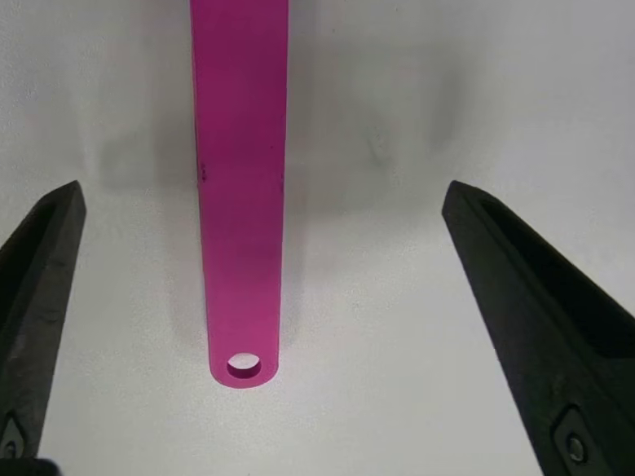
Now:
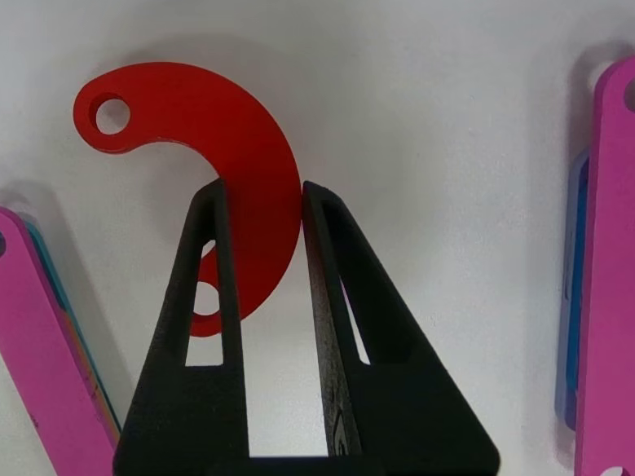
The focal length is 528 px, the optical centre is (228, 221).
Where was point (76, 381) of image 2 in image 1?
[273, 135]
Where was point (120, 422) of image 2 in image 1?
[277, 204]
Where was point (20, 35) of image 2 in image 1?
out of view
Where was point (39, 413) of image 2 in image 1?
[209, 166]
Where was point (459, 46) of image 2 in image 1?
out of view
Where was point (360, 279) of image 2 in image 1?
on the gripper
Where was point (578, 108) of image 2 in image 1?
out of view
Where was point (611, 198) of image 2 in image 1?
out of view
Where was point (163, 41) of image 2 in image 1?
out of view
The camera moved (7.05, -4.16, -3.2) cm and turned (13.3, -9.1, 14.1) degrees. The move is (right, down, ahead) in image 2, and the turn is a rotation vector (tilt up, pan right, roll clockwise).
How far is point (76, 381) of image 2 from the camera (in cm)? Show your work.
In image 1: (273, 135)
Lens distortion: small
With the camera's turn undone = (273, 135) rotated by (-13.3, 9.1, -14.1) degrees = (350, 238)
Disparity in x = 350 - 76 = 274 px
Pixels from centre = 350 - 228 = 122 px
Depth = (focal length * move right - pixels from centre * move ahead) / disparity = (528 * 7.05 - 122 * (-3.2)) / 274 = (3722.4 - (-390.4)) / 274 = 4112.8 / 274 = 15.0 cm
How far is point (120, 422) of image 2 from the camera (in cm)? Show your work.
In image 1: (277, 204)
Lens distortion: small
With the camera's turn undone = (277, 204) rotated by (-13.3, 9.1, -14.1) degrees = (374, 305)
Disparity in x = 374 - 120 = 254 px
Pixels from centre = 374 - 228 = 146 px
Depth = (focal length * move right - pixels from centre * move ahead) / disparity = (528 * 7.05 - 146 * (-3.2)) / 254 = (3722.4 - (-467.2)) / 254 = 4189.6 / 254 = 16.5 cm
